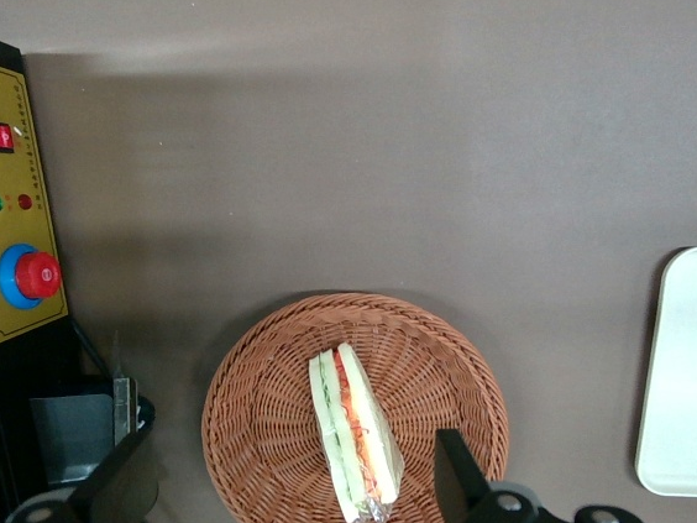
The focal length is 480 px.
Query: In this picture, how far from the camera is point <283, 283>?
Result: About 486 mm.
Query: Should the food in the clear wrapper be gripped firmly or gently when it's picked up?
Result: Gently
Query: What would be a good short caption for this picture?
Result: Wrapped sandwich in a round basket
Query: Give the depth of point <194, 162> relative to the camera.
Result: Depth: 472 mm.
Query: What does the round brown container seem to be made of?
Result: It seems to be made of woven wicker.
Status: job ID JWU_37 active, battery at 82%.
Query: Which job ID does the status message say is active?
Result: The active job ID is JWU_37.
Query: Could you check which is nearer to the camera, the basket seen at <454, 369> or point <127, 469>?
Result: Point <127, 469> is closer.
